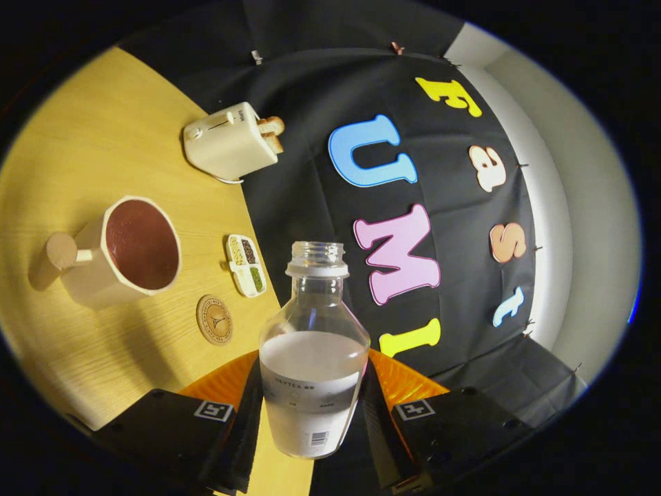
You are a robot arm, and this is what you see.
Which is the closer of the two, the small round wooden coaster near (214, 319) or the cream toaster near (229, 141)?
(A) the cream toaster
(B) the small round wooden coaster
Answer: (B) the small round wooden coaster
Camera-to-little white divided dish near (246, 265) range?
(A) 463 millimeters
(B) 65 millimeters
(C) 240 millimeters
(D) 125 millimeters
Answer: (A) 463 millimeters
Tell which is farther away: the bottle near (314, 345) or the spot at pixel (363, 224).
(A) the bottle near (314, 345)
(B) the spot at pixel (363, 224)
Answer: (B) the spot at pixel (363, 224)
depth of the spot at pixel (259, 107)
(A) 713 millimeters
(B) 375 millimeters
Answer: (A) 713 millimeters
